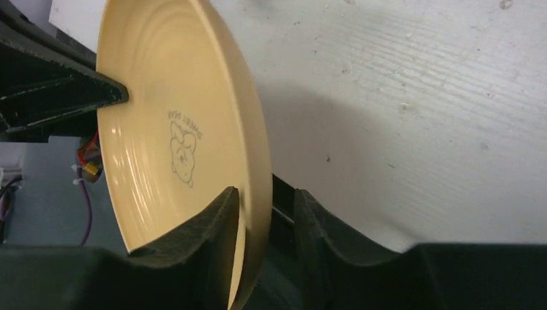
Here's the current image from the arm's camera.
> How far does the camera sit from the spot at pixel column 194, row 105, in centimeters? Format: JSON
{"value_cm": 17.4}
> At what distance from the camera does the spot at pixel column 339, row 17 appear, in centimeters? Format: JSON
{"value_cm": 24.9}
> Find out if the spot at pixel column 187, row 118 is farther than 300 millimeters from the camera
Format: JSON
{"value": false}
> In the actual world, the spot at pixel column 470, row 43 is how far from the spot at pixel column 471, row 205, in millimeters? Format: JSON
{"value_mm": 103}
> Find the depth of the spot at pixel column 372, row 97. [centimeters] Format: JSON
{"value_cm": 23.4}
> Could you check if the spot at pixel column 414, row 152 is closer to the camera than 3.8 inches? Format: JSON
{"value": false}
